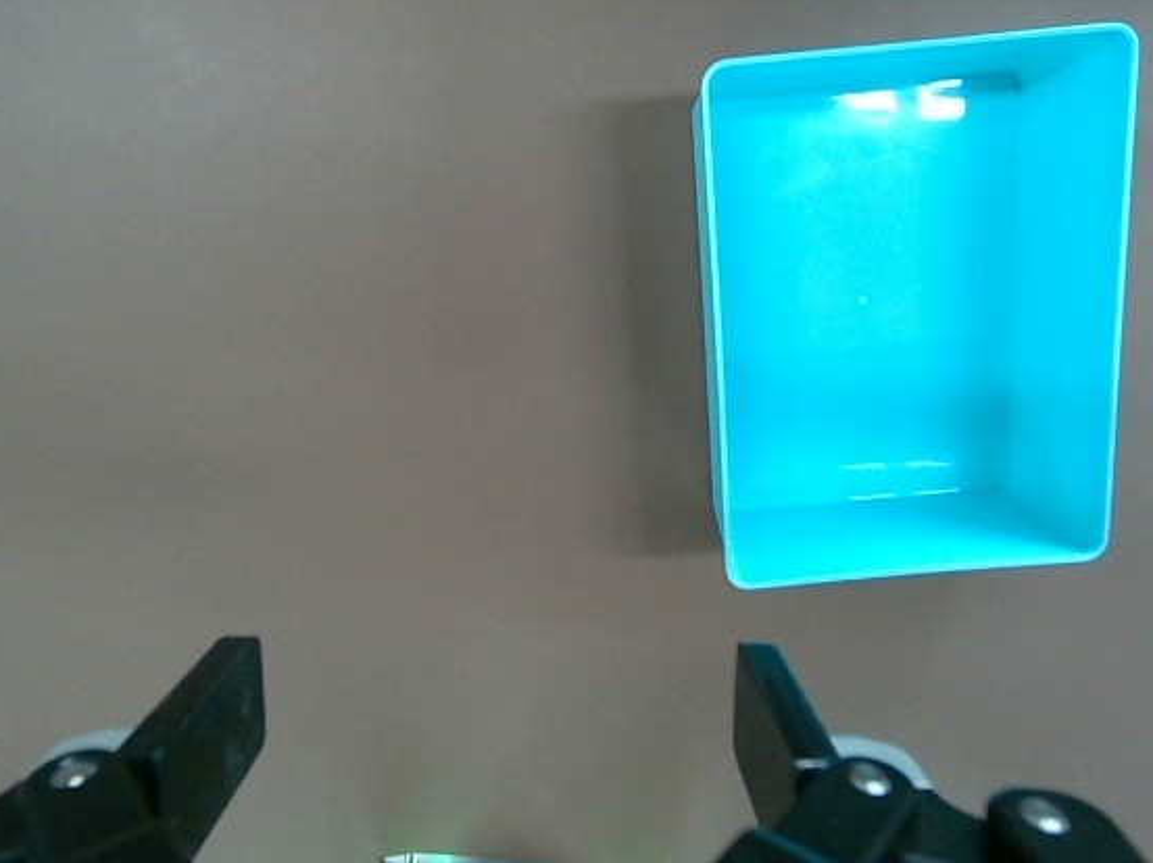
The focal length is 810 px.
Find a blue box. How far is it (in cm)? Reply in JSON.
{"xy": [914, 205], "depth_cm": 55.8}
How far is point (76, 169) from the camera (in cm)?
55.8
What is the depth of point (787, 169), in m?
0.554
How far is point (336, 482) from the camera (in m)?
0.604
